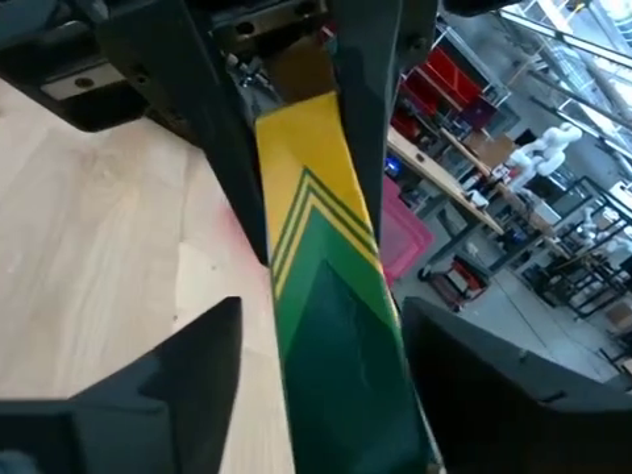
<question>Estimate how far the surface at [415, 353] lies from the surface at [448, 240] in the physical scene. I need it in m. Return JSON.</question>
<answer>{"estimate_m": 3.73}</answer>
<question>Estimate how far the surface at [569, 136] lies from the surface at [425, 404] in the physical scene. I need it in m. Return JSON.</question>
<answer>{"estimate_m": 3.49}</answer>
<question>Estimate how far the surface at [350, 339] lies from the surface at [424, 173] in the physical scene. I need it in m. Return JSON.</question>
<answer>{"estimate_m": 2.77}</answer>
<question>checking depth order, the surface at [569, 136] or the surface at [415, 353] nearer the camera? Return JSON.</question>
<answer>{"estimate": "surface at [415, 353]"}</answer>
<question>Need to know how much deeper the surface at [549, 86] is than the surface at [425, 404]. I need it in m. Return JSON.</question>
<answer>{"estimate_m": 4.92}</answer>
